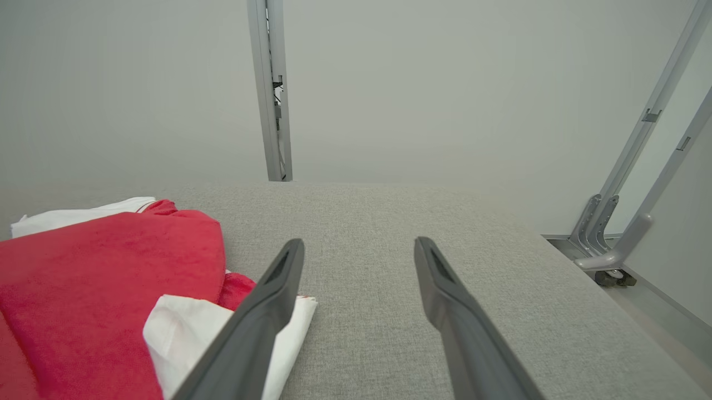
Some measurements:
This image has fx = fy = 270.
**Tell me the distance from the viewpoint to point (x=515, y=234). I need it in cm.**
36.2 centimeters

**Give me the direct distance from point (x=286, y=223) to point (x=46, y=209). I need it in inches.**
12.0 inches

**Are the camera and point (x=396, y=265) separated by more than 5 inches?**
Yes

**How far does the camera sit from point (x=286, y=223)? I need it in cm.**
32.7 centimeters

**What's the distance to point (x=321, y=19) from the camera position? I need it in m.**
0.575 meters

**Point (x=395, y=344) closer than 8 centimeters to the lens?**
No

